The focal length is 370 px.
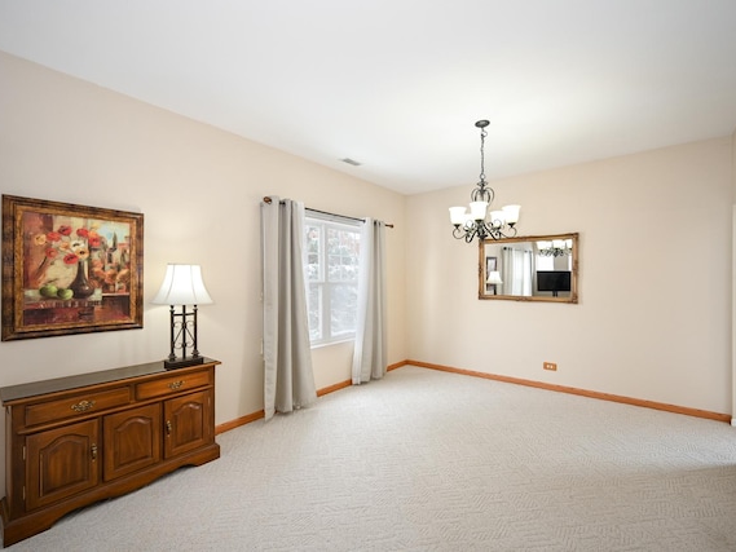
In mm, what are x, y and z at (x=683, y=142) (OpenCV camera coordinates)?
(3158, -1332, 3652)

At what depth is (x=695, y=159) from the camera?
3621 mm

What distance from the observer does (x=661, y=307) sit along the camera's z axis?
3.81 metres

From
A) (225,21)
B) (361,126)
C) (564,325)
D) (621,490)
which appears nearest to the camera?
(225,21)

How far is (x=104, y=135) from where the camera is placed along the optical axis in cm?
272

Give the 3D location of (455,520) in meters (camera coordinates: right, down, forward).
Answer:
(0.51, 1.42, 2.15)

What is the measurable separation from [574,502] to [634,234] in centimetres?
296

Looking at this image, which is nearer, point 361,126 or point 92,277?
point 92,277

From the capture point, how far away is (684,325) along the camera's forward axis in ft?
12.1

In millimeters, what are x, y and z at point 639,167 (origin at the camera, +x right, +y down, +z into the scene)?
(2913, -1164, 3926)

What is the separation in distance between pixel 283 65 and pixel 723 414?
4.90m

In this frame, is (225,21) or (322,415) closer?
(225,21)

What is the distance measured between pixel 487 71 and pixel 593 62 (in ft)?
2.10

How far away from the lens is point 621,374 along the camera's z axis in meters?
4.04

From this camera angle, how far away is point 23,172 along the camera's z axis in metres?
2.38

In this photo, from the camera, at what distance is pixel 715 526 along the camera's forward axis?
2.04 metres

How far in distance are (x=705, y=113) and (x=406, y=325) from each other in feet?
13.7

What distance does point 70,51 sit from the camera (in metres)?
2.29

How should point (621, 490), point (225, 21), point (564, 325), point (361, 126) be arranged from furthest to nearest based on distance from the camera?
1. point (564, 325)
2. point (361, 126)
3. point (621, 490)
4. point (225, 21)

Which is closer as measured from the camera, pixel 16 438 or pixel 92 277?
pixel 16 438

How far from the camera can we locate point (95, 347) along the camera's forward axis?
8.73 feet

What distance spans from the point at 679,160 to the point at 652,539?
3515 millimetres

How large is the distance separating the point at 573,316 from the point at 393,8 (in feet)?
12.6
